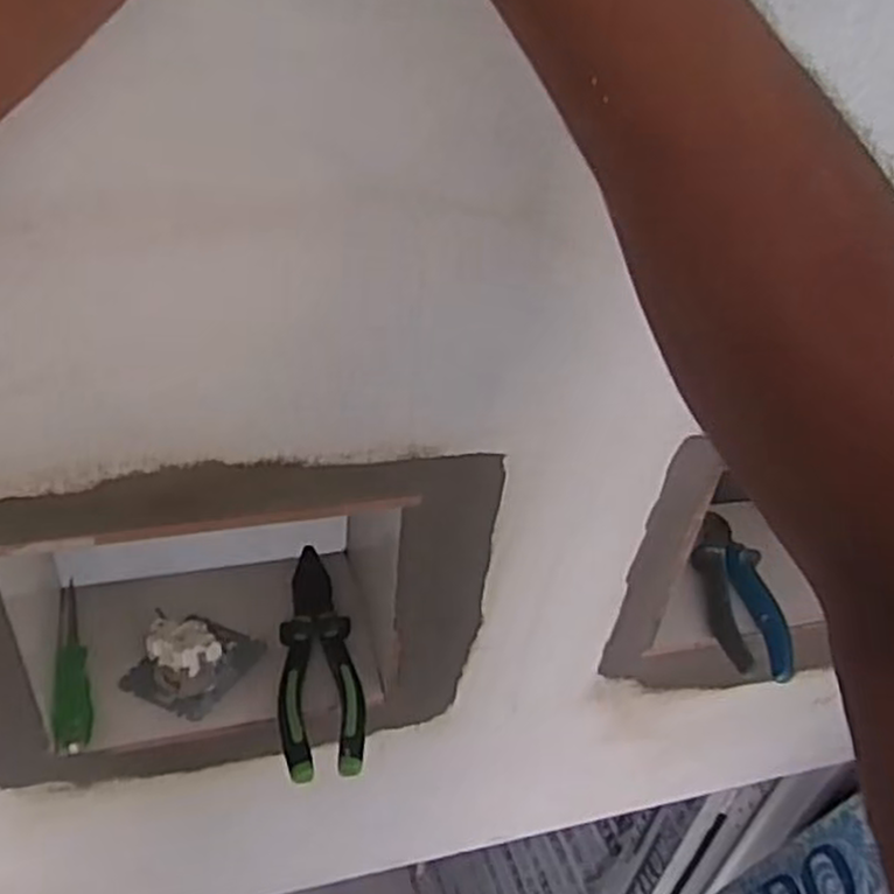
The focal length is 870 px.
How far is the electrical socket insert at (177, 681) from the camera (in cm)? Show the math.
Edges: (156, 609), (261, 657)
True size: about 7.4 cm
Size in pixels = sqrt((261 - 156)^2 + (657 - 609)^2) = 115 px
Depth = focal length * true size / size in pixels = 870 * 7.4 / 115 = 56.0 cm
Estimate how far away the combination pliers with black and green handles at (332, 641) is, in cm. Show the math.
Edges: (308, 545), (308, 781)
True size: about 15.7 cm
Size in pixels = 781 - 545 = 236 px
Depth = focal length * true size / size in pixels = 870 * 15.7 / 236 = 57.9 cm
